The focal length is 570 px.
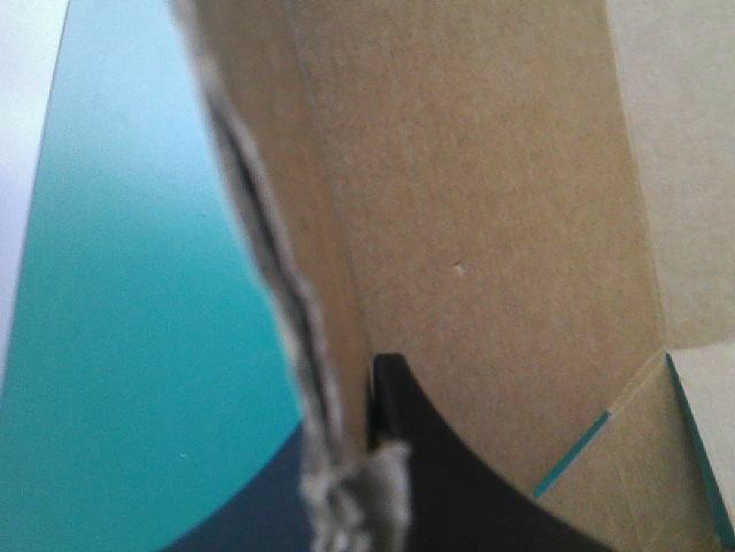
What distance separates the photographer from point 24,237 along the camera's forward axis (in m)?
0.496

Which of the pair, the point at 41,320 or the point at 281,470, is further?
the point at 41,320

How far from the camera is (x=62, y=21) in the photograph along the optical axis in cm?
46.6

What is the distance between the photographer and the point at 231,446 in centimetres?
41.8

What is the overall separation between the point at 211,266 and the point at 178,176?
0.073 meters

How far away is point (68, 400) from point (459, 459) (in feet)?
1.645

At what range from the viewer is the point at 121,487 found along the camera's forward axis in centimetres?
47.3

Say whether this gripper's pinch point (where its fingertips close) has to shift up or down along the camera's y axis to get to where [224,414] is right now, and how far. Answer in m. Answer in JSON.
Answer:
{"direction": "down", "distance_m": 0.092}

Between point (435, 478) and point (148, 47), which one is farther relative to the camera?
point (148, 47)

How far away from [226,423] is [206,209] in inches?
6.24

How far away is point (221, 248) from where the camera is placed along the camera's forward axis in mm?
415

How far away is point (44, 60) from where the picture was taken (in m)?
0.475

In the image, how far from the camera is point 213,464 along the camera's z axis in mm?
426

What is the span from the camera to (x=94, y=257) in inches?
18.38

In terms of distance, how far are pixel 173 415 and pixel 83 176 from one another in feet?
0.679

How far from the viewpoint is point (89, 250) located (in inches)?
18.48

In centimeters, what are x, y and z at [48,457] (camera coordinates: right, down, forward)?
(-27.3, 18.2, 50.0)

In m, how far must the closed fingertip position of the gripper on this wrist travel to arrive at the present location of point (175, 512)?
0.401

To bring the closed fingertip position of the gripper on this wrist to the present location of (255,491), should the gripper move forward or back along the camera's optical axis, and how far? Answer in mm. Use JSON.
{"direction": "back", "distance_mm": 49}

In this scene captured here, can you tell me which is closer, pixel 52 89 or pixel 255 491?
pixel 255 491

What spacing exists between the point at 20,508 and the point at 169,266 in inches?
11.29

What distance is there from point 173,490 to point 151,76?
32.0 cm

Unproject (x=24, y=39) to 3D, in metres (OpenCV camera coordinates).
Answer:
(-0.285, -0.175, 0.483)

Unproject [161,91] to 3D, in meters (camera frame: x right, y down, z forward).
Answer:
(-0.151, -0.117, 0.429)

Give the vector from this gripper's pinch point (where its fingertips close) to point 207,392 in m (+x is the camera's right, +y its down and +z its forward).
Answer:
(-0.118, 0.077, 0.307)
